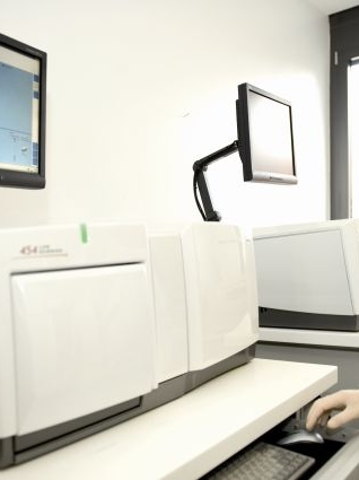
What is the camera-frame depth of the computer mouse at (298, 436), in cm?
88.9
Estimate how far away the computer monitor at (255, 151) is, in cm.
131.3
